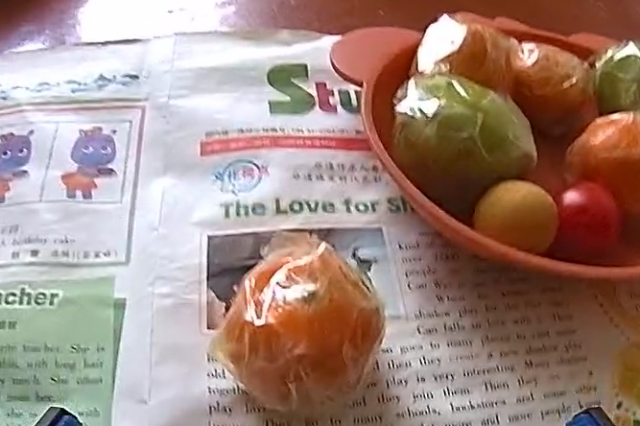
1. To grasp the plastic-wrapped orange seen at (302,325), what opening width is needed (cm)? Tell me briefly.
Around 4.0 centimeters, I'd say.
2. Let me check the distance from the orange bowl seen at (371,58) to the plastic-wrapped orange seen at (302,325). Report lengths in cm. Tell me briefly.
About 12.5 centimeters apart.
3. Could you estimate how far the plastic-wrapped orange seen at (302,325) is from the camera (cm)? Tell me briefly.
Estimated at 14.0 centimeters.
